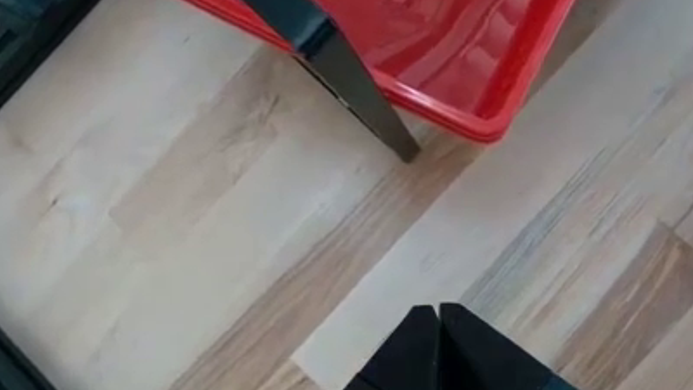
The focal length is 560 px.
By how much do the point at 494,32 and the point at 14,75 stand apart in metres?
0.28

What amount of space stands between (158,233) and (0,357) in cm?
10.8

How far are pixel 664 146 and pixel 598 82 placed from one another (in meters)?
0.05

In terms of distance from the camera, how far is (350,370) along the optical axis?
0.29 meters

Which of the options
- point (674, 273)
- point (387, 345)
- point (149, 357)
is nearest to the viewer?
point (387, 345)

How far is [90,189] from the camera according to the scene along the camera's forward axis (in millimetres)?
332

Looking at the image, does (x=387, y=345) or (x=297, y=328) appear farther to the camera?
(x=297, y=328)

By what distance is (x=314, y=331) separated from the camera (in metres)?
0.30

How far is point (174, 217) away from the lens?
1.054ft

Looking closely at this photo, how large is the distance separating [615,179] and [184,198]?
23.4 cm

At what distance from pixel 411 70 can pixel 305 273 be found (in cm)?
12.1

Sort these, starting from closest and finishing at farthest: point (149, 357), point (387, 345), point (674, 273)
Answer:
1. point (387, 345)
2. point (674, 273)
3. point (149, 357)

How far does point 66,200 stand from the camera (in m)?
0.33

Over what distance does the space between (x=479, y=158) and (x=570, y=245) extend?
0.216ft

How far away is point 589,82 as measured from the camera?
29.4 cm

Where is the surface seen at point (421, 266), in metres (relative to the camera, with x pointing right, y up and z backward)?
(0.040, -0.038, -0.294)

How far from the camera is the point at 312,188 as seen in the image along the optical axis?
0.31 meters

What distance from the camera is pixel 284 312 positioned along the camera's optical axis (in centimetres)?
30.3

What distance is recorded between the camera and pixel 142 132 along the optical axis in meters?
0.33

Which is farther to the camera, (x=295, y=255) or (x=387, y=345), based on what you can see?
(x=295, y=255)

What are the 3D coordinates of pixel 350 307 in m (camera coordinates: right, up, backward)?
(0.003, -0.060, -0.297)

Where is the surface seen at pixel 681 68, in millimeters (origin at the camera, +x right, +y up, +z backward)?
(177, 67, -288)

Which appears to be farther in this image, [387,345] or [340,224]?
[340,224]
